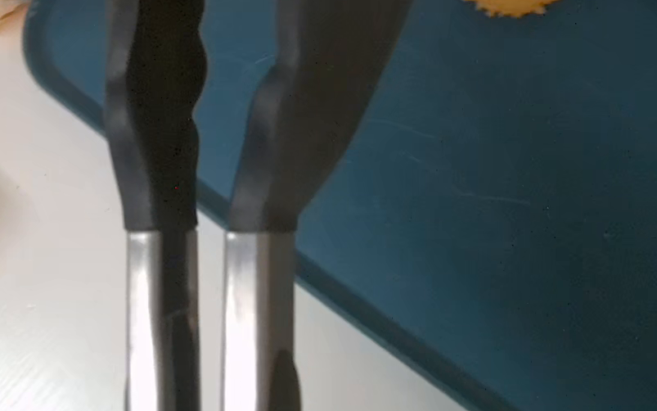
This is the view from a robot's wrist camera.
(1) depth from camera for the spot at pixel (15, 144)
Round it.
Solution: Around 9 inches.
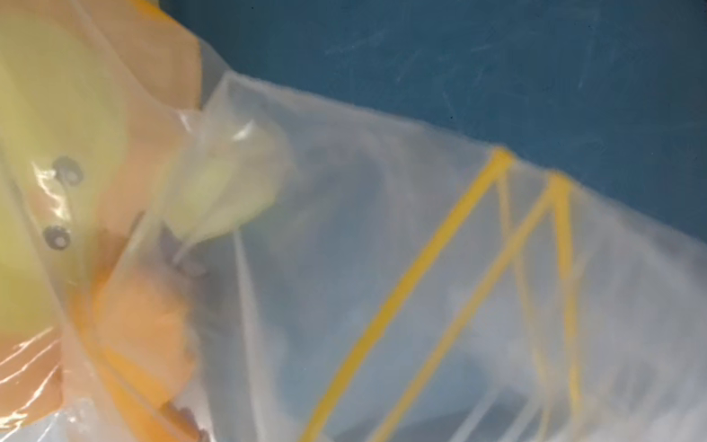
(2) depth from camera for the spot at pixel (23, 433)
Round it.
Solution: Around 7 inches.
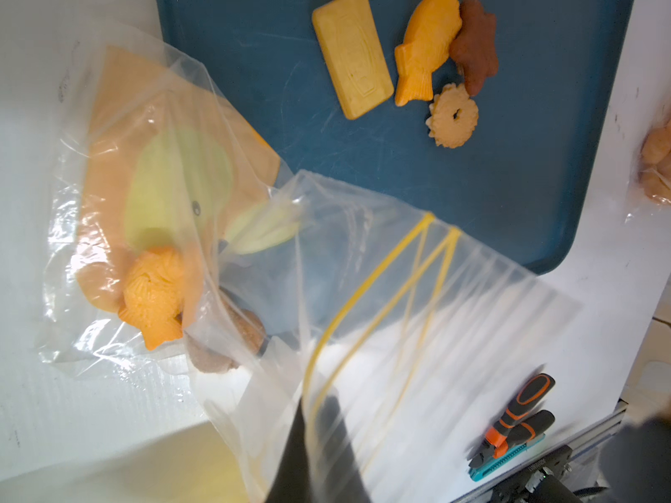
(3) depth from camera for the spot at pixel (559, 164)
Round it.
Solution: Around 11 inches.
